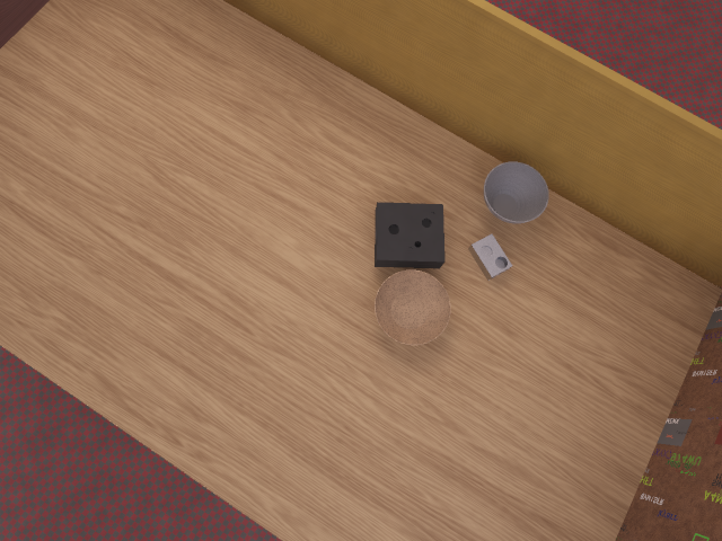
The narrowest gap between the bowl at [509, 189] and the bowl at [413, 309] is 21.0 cm.
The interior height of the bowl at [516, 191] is 8.3 cm.
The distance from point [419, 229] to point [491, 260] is 19.3 cm.
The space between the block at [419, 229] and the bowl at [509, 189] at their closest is 9.9 cm.
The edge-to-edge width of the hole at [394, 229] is 2.6 cm.
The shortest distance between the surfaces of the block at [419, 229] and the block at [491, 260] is 7.2 cm.
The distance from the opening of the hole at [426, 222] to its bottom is 1.1 cm.
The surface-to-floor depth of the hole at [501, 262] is 2.1 cm.
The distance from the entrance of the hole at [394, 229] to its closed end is 1.4 cm.
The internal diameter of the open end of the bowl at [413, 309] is 17.3 cm.
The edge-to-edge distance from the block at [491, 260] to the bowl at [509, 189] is 3.8 cm.
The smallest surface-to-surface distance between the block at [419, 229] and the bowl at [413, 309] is 1.9 cm.
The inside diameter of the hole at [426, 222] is 2.4 cm.
